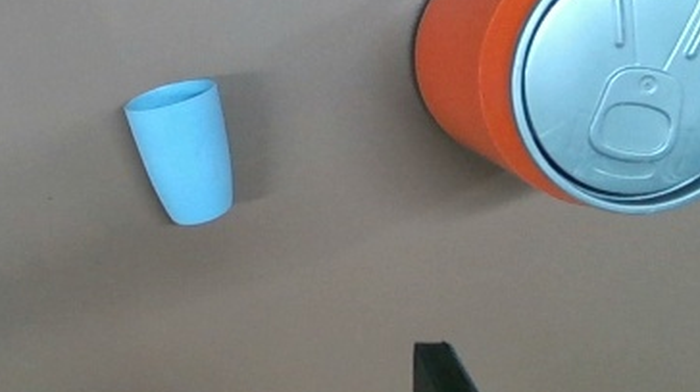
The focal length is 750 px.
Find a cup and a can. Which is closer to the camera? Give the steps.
Cup: pixel (183, 150), depth: about 59.5 cm
Can: pixel (589, 75), depth: about 45.0 cm
Depths: 45.0 < 59.5
Answer: can
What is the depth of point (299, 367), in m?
0.69
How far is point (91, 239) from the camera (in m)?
0.66
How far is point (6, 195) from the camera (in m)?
0.66
